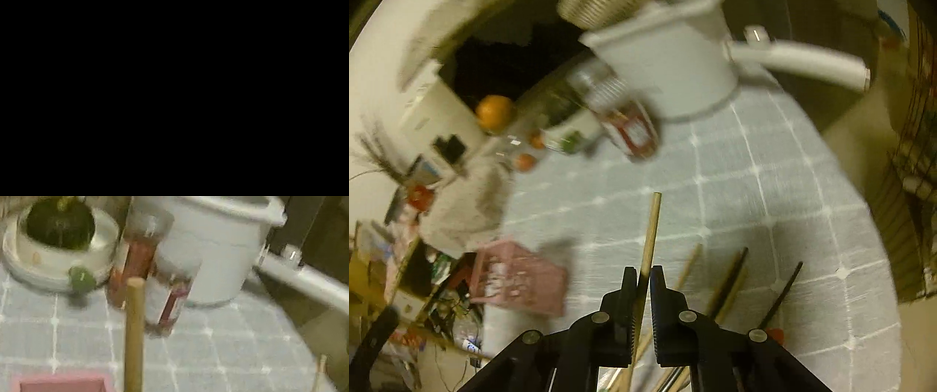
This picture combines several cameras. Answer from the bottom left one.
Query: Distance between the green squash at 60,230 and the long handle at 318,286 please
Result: That's roughly 397 millimeters.
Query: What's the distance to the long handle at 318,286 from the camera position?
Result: 513 millimeters or so.
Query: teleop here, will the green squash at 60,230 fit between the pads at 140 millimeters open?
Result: yes
